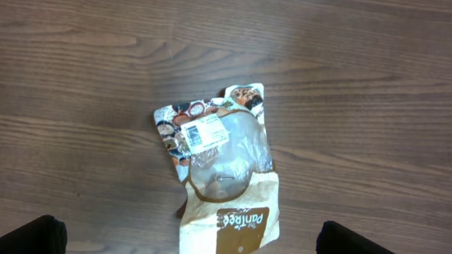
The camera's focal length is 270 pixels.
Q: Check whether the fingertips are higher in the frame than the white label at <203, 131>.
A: no
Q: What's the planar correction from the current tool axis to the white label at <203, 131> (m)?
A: right by 0.016 m; down by 0.061 m
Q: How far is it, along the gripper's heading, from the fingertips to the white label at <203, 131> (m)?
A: 0.217 m
